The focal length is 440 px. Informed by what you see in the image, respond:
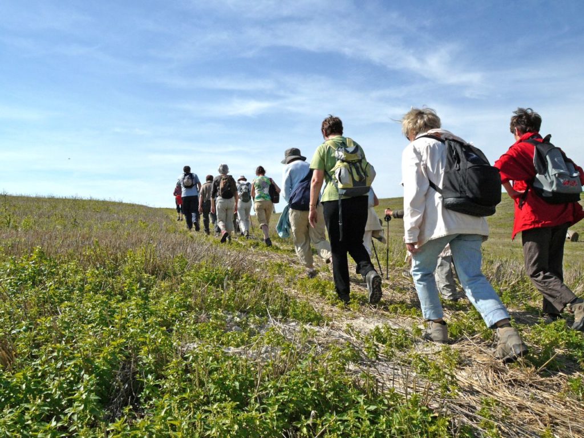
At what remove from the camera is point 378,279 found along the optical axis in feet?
17.1

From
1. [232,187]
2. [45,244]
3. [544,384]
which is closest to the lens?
[544,384]

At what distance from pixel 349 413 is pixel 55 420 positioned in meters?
1.82

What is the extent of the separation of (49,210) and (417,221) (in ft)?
55.9

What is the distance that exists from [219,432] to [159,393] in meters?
0.81

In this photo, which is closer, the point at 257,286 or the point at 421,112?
the point at 421,112

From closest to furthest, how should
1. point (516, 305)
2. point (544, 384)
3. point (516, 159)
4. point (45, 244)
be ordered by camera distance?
point (544, 384), point (516, 159), point (516, 305), point (45, 244)

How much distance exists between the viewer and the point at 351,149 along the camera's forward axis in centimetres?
535

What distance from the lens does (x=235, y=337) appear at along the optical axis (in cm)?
376

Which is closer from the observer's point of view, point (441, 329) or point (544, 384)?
point (544, 384)

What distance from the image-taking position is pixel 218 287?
18.4 ft

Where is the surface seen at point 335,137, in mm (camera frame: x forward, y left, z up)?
(5562, -544, 1026)

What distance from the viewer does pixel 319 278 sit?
721 cm

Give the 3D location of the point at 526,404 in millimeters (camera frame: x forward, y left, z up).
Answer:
(3094, -1644, -1304)

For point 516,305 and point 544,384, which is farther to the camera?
point 516,305

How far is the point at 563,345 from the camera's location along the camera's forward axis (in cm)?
404

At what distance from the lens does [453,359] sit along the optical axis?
349 centimetres

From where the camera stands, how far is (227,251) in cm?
749

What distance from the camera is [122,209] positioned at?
24.9 meters

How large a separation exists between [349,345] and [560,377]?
67.2 inches

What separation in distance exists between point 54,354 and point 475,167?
3.65 metres

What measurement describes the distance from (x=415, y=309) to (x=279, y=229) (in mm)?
3077

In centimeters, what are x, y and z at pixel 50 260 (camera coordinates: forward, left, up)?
(588, 322, -56)
